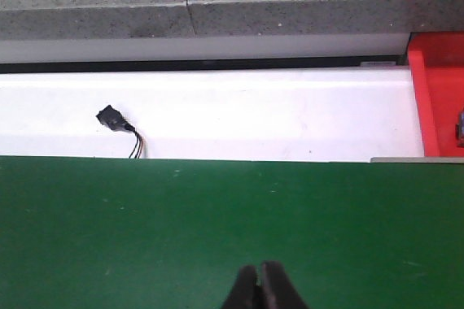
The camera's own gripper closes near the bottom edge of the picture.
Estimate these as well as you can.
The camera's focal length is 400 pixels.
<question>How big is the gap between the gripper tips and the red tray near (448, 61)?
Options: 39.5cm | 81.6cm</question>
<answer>39.5cm</answer>
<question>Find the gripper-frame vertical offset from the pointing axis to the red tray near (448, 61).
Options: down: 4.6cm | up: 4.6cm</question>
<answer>up: 4.6cm</answer>
